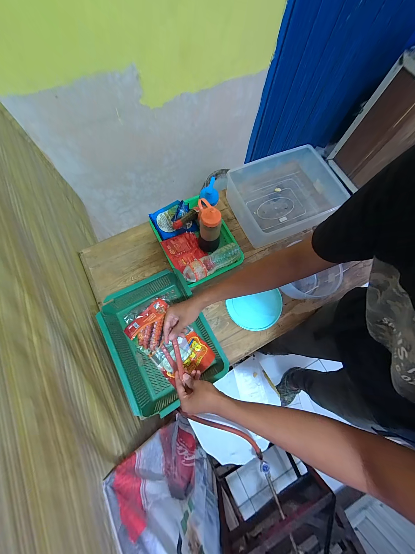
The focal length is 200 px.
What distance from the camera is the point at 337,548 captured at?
762 mm

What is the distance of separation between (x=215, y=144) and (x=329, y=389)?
1422mm

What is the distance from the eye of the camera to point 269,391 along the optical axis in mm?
879

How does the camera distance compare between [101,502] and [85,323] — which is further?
[85,323]

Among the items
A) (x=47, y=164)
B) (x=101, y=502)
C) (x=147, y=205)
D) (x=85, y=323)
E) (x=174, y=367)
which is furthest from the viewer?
(x=147, y=205)

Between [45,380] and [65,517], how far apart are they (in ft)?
0.578

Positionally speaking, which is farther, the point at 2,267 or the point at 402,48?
the point at 402,48

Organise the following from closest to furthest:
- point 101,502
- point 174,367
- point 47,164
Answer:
point 101,502 < point 174,367 < point 47,164

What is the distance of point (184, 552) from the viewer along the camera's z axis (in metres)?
0.459

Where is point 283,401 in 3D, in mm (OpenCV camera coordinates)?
(474, 776, 1235)

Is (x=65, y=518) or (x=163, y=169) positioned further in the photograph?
(x=163, y=169)

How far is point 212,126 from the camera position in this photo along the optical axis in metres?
1.128

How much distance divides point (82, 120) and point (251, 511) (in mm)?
2080

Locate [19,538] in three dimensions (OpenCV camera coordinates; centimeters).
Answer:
(-19.4, 26.9, 20.4)

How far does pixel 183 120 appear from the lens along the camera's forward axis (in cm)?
100.8

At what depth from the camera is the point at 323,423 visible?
35.3 cm

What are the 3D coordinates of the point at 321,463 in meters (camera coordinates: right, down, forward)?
(0.184, 0.300, 0.318)

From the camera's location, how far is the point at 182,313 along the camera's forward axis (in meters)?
0.508

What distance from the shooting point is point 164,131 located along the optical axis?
1.003 meters

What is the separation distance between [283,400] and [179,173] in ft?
5.275

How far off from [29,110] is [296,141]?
1.811 m

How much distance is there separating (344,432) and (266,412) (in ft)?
0.420

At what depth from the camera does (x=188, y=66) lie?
78.6 centimetres
